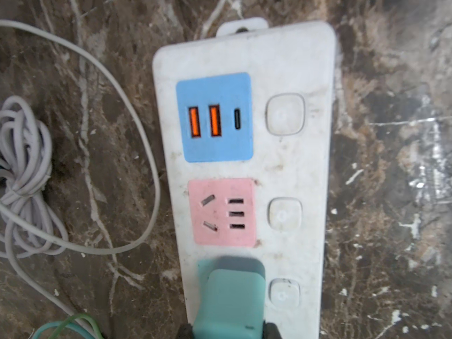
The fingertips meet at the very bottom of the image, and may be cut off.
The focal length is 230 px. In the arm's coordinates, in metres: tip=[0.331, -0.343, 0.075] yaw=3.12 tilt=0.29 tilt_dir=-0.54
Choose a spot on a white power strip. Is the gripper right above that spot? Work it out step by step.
White power strip: at (244, 86)
Where the gripper would land: (227, 334)
Gap right in the image ≈ 0.000 m
Gap up in the image ≈ 0.090 m
Image right, in the arm's axes = (cos(yaw), sin(yaw)) = (cos(3.12), sin(3.12)) = (-1.000, 0.022)
Image up, in the arm's axes = (-sin(yaw), cos(yaw)) = (-0.022, -1.000)
Move = gap right * image right + gap up * image up = 0.000 * (-1.000, 0.022) + 0.090 * (-0.022, -1.000) = (-0.002, -0.090) m
New position = tip + move = (0.331, -0.343) + (-0.002, -0.090) = (0.329, -0.433) m
Distance to move = sqrt((-0.002)^2 + (-0.090)^2) = 0.090 m
Lined up (within 0.02 m)? 0.090 >= 0.02, so no
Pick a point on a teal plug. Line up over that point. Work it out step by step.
Teal plug: at (219, 328)
Where the gripper would land: (227, 334)
Gap right in the image ≈ 0.001 m
Gap up in the image ≈ 0.015 m
Image right, in the arm's axes = (cos(yaw), sin(yaw)) = (cos(3.12), sin(3.12)) = (-1.000, 0.022)
Image up, in the arm's axes = (-sin(yaw), cos(yaw)) = (-0.022, -1.000)
Move = gap right * image right + gap up * image up = 0.001 * (-1.000, 0.022) + 0.015 * (-0.022, -1.000) = (-0.001, -0.015) m
New position = tip + move = (0.331, -0.343) + (-0.001, -0.015) = (0.330, -0.358) m
Distance to move = sqrt((-0.001)^2 + (-0.015)^2) = 0.015 m
Lined up to begin with (within 0.02 m)? 0.015 < 0.02, so yes
